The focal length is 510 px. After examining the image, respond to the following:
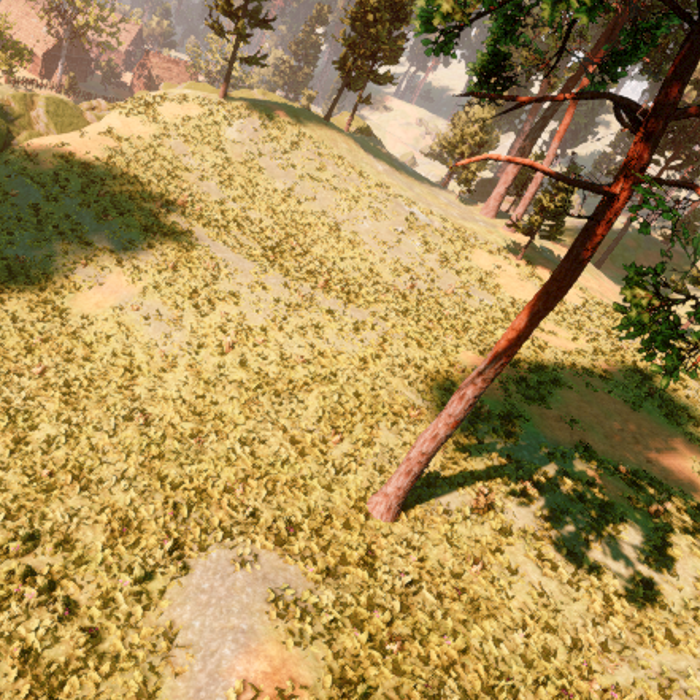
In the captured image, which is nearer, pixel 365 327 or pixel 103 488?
pixel 103 488

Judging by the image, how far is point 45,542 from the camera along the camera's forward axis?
12.1 metres

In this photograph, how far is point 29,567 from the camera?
11.4 metres

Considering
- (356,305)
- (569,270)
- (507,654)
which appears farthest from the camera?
(356,305)

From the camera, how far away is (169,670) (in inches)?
398

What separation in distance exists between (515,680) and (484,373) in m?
6.44

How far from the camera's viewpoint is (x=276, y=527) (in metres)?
13.8

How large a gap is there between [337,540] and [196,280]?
1305 cm

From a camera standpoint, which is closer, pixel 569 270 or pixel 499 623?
pixel 569 270

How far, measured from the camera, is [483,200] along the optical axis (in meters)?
73.9

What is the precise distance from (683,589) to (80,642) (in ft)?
47.5

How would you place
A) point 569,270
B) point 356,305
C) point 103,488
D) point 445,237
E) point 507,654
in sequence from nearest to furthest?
point 569,270 → point 507,654 → point 103,488 → point 356,305 → point 445,237

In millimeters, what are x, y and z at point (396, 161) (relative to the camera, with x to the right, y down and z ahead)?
(4342, -18327, 47817)

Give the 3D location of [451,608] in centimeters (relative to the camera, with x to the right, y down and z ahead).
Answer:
(232, 604, 1325)

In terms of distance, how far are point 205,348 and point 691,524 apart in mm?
16518

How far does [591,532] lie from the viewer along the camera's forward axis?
16.0 metres

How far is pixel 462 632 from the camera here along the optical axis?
12808 mm

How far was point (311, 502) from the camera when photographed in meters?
14.9

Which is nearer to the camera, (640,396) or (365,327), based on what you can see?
(365,327)

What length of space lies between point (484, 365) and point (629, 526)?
315 inches

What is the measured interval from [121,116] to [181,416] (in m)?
24.0

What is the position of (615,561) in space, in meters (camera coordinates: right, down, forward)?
(7.00, 5.52, 15.32)

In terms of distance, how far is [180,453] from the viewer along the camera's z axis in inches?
601
